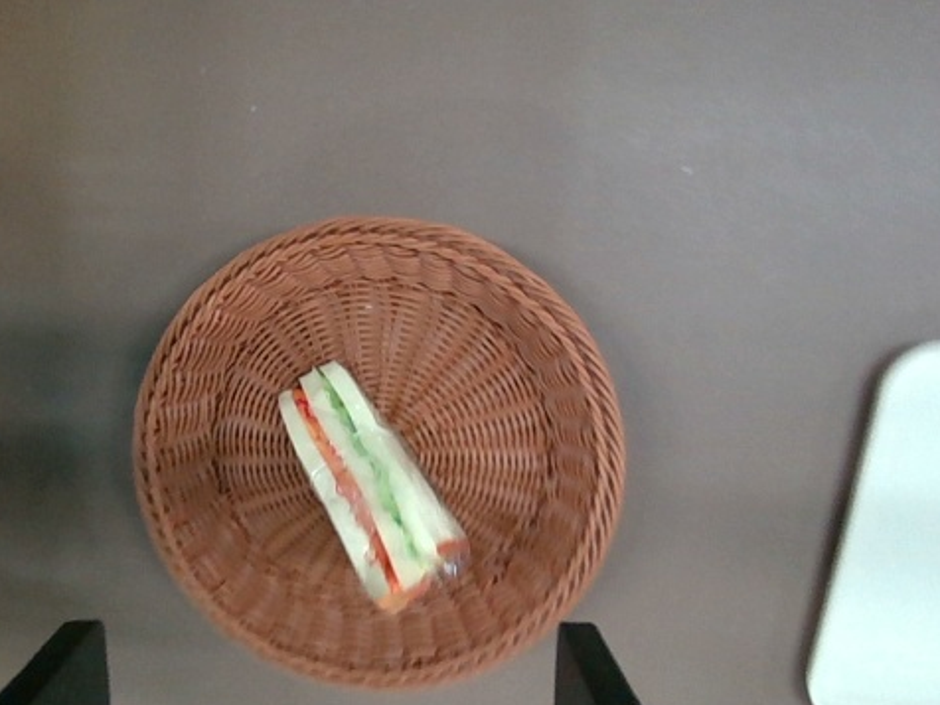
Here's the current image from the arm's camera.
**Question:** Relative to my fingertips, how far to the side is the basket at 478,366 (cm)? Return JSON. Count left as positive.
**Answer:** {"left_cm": -7}

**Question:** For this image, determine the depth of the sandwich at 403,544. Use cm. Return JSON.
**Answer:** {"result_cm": 40}

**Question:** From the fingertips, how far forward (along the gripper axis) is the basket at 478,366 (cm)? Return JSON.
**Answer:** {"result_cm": 32}

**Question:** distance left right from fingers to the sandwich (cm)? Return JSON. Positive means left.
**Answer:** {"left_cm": -2}

